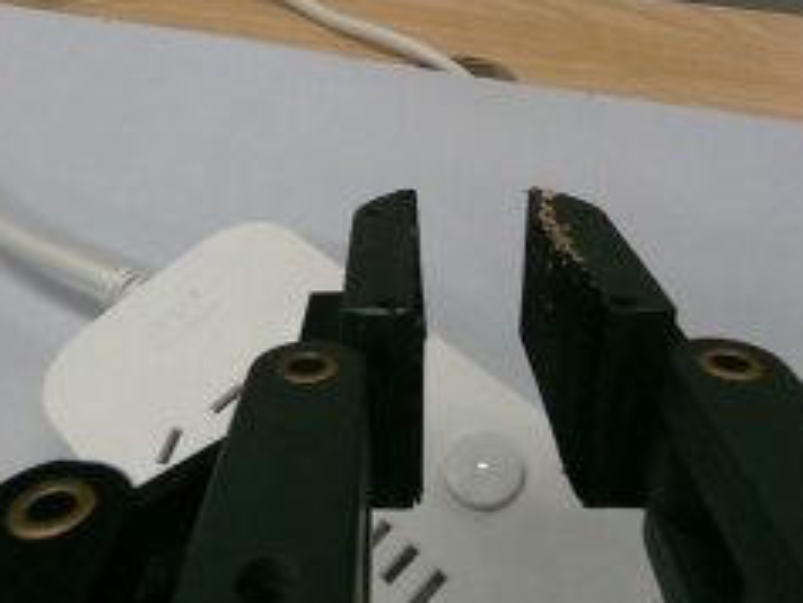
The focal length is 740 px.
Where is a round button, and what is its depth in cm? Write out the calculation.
Pixel: (482, 469)
Edges: (445, 470), (523, 470)
Apparent span = 523 - 445 = 78 px
True span ≈ 1.4 cm
Depth = focal length × true span / apparent span = 740 × 1.4 / 78 = 13.3 cm
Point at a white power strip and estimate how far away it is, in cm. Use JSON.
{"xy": [503, 567], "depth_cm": 12.2}
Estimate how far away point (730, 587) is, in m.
0.065
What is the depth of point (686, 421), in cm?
7.0
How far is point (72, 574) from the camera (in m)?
0.052
